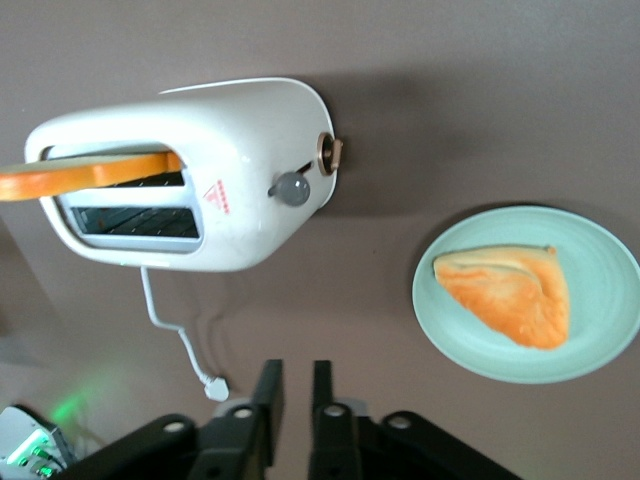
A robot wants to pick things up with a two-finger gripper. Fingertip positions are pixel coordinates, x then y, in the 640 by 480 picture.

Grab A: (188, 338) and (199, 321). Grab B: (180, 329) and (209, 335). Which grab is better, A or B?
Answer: B

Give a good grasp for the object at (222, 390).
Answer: [[179, 324], [208, 336]]

